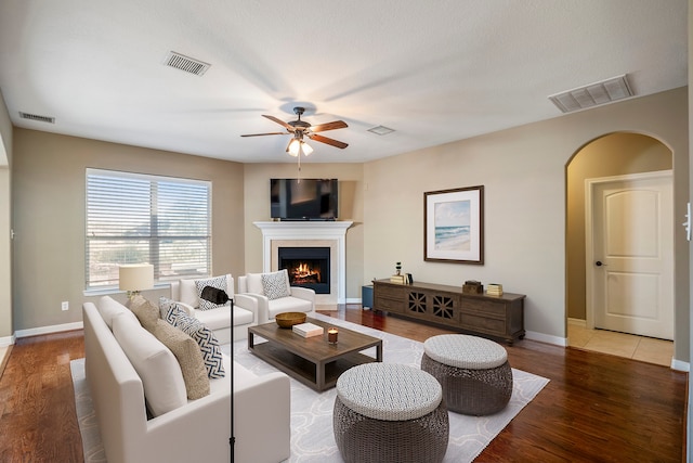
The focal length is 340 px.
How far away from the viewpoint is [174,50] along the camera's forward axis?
2516 mm

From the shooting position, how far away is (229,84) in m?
3.06

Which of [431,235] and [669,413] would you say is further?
[431,235]

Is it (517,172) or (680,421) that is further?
(517,172)

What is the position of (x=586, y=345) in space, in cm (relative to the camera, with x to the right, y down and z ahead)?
(288, 136, 405)

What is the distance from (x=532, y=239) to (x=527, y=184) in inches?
26.9

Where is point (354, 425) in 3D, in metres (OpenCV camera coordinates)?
(0.05, 1.08, 1.88)

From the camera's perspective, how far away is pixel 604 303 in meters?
4.64

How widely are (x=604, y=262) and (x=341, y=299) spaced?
411cm

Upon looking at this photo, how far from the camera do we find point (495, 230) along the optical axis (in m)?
4.59

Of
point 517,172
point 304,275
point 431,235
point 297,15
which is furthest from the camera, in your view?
point 304,275

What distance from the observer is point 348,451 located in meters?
1.90

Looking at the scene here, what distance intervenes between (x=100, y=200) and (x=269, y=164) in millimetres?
2690

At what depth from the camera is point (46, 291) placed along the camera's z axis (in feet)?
14.6

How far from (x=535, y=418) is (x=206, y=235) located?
532cm

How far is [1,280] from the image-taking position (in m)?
3.98

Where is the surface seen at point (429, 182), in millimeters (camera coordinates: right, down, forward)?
(1317, -775, 5363)

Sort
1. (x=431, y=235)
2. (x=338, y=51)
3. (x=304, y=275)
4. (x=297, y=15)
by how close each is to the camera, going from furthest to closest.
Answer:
(x=304, y=275) → (x=431, y=235) → (x=338, y=51) → (x=297, y=15)

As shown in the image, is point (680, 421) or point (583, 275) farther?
point (583, 275)

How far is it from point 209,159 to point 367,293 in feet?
11.9

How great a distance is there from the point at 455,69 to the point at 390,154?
302cm

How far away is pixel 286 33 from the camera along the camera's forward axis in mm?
2320

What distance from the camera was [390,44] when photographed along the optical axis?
246cm
